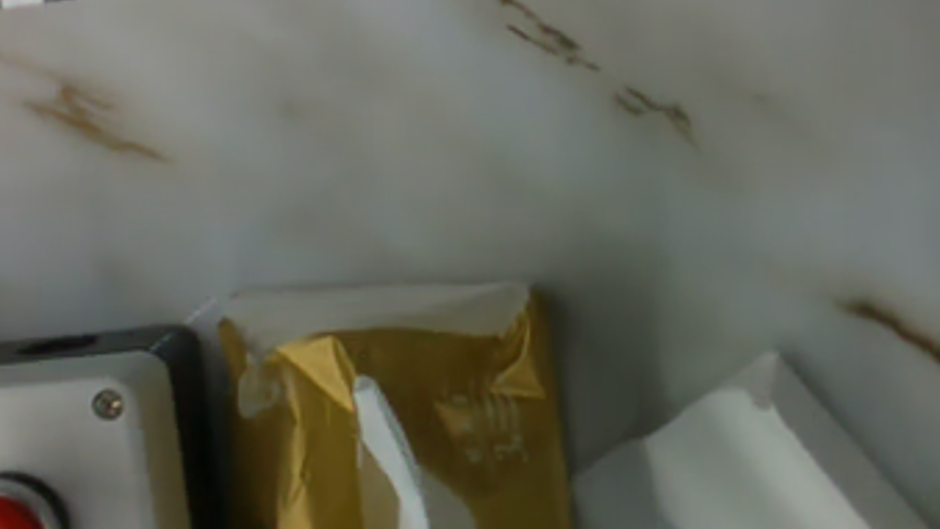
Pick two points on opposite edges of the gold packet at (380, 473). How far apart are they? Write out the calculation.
Real size ~ 8.1 cm
Endpoints: (234, 480), (564, 466)
Apparent size = sqrt((564 - 234)**2 + (480 - 466)**2) = 330 px
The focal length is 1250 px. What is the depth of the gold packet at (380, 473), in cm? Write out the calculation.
Distance = focal length * real size / apparent size = 1250 * 8.1 / 330 = 30.7 cm
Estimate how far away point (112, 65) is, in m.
0.344
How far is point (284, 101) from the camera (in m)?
0.340
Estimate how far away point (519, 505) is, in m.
0.295
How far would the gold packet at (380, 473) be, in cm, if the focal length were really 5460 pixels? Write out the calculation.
Distance = focal length * real size / apparent size = 5460 * 8.1 / 330 = 134.0 cm
